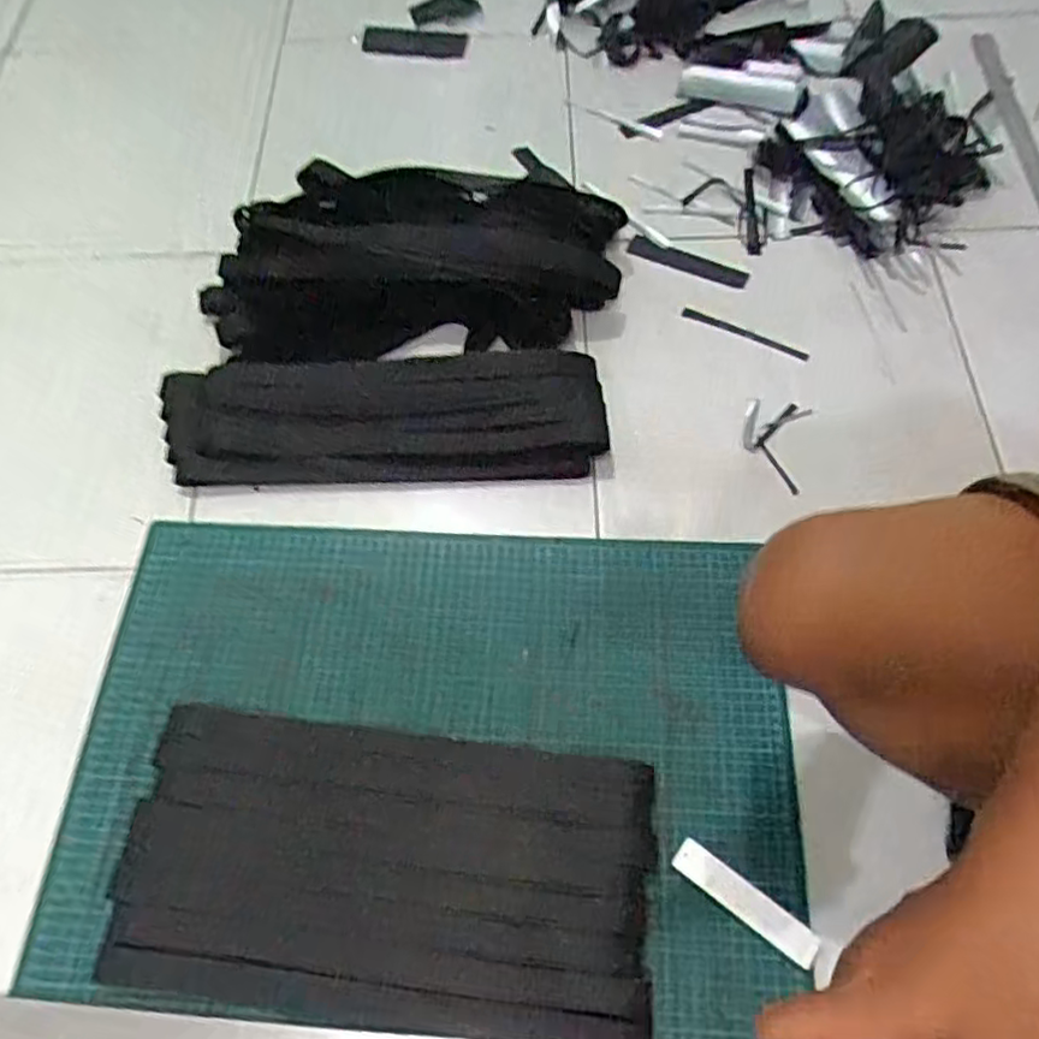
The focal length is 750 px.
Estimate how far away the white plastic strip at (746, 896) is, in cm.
57.4
